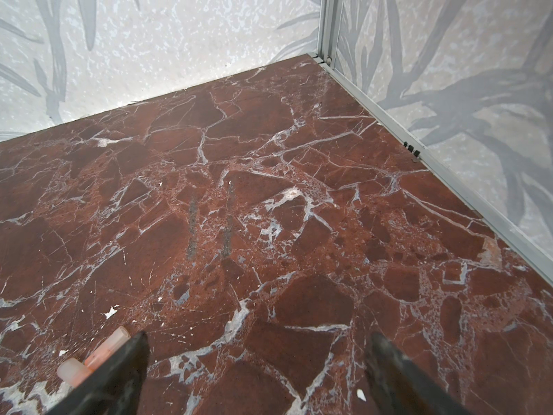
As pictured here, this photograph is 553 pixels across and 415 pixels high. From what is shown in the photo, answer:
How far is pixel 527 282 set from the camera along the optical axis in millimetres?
238

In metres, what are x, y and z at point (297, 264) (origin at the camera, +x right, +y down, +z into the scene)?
(0.021, 0.057, 0.251)

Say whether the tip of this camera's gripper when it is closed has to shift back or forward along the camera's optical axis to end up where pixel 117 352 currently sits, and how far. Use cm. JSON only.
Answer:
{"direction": "back", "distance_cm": 1.9}

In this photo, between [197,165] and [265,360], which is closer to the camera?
[265,360]

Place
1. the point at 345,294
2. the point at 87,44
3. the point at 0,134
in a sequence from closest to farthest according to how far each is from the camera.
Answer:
1. the point at 345,294
2. the point at 87,44
3. the point at 0,134

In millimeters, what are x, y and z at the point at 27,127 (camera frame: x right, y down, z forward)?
(-516, -155, 435)

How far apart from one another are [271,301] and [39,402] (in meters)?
0.221

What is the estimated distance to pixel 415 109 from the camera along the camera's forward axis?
1.331 feet

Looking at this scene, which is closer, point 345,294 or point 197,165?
point 345,294

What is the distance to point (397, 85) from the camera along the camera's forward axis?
1.391ft

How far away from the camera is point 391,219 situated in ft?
0.915

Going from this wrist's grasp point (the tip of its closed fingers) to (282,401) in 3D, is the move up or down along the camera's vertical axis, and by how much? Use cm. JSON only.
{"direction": "down", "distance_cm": 9.4}

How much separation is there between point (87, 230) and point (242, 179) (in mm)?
214

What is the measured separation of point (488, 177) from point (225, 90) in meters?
0.435

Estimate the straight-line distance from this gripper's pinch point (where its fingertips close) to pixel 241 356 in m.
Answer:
0.134

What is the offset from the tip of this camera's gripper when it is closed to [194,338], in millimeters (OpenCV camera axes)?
(-68, 65, 119)

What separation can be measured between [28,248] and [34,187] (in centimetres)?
11.9

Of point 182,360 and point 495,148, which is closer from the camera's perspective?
point 182,360

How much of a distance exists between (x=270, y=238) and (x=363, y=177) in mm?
144

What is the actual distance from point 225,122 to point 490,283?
38.6cm

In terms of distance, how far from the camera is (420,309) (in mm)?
225

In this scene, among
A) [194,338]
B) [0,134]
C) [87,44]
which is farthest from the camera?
[0,134]

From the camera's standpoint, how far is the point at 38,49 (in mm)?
370

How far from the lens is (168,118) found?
41.3 centimetres

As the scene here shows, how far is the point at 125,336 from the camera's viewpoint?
0.206 m

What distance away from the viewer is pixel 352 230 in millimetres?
272

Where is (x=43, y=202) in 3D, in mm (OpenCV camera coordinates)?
(-345, -7, 313)
